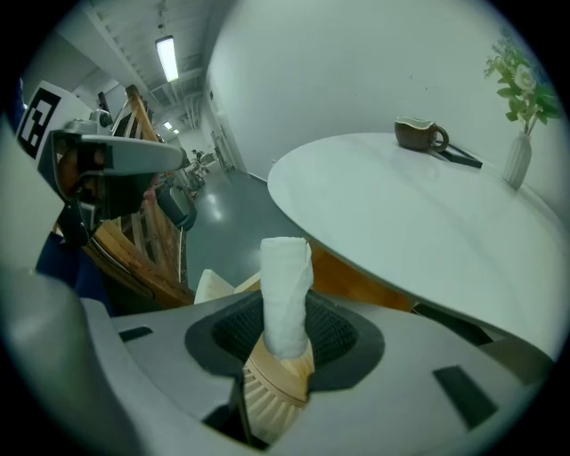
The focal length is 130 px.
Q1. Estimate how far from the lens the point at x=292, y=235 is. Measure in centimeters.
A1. 117.0 centimeters

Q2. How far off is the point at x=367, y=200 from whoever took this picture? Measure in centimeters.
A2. 12.4 centimeters

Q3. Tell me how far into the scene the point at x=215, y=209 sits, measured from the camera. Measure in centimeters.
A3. 183.7 centimeters

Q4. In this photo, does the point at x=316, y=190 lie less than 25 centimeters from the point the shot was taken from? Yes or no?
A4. yes

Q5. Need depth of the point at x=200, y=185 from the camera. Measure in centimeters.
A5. 290.3 centimeters

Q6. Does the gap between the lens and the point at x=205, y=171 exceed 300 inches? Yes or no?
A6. no

